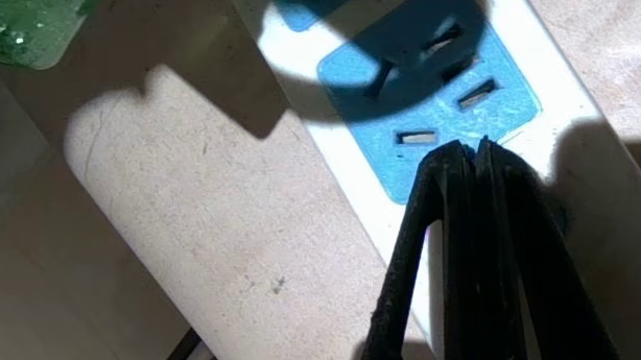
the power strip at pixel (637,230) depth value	13 centimeters
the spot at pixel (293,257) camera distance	16 centimeters
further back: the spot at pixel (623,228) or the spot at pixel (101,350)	The spot at pixel (101,350)
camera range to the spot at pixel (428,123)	14 centimeters
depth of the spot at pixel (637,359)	13 centimeters
